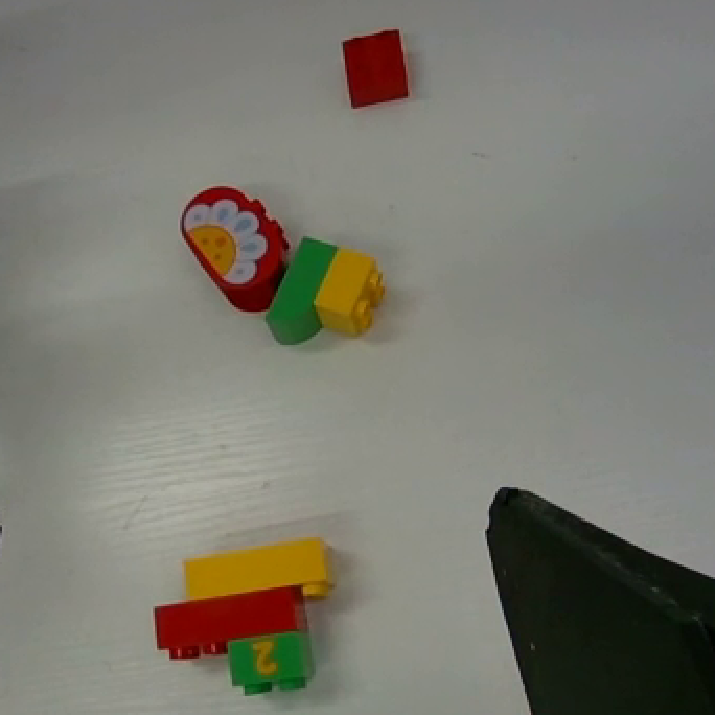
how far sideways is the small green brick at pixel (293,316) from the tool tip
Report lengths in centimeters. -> right by 2.5 cm
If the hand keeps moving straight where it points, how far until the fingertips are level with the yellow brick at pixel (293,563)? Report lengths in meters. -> 0.097 m
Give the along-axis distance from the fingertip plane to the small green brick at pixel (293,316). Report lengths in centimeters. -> 20.5 cm
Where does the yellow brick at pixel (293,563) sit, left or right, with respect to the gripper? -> right
